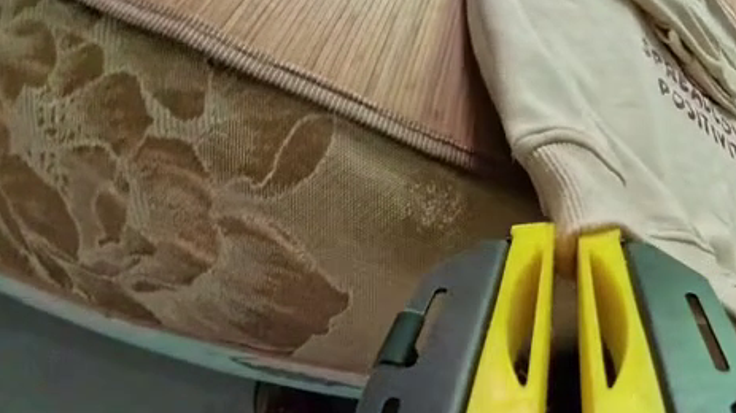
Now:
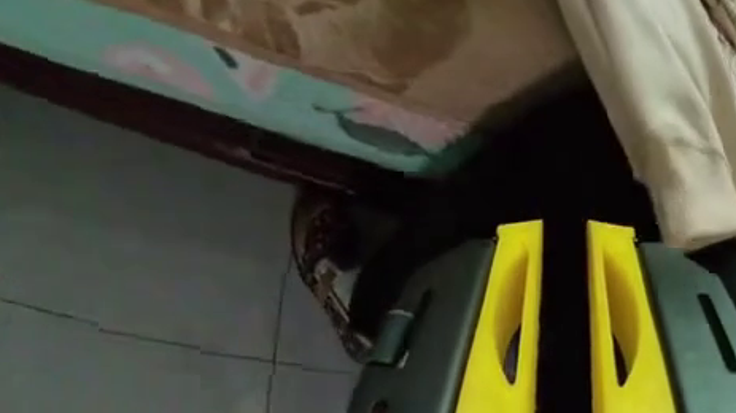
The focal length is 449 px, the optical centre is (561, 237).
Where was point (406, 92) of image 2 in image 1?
[277, 357]
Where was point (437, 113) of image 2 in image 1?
[325, 371]
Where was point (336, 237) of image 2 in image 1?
out of view
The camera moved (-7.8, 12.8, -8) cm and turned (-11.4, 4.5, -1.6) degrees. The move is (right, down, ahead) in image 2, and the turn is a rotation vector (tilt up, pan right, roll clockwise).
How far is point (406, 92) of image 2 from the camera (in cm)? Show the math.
In image 1: (277, 357)
Lens distortion: too large to triangulate
Estimated depth ≈ 31.0 cm
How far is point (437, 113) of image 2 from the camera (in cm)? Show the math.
In image 1: (325, 371)
Lens distortion: too large to triangulate
Estimated depth ≈ 33.9 cm
